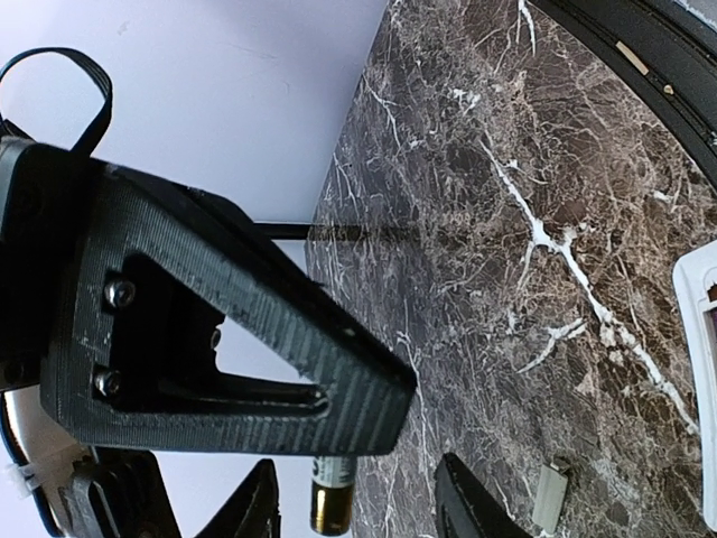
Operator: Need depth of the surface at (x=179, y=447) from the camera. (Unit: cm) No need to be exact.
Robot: 7 centimetres.
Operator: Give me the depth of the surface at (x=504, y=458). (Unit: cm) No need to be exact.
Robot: 26 centimetres.
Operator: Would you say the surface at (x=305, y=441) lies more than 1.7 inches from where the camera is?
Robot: Yep.
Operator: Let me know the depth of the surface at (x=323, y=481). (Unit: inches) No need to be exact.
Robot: 3 inches.
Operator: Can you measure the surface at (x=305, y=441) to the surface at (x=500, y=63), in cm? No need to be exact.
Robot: 30 centimetres.
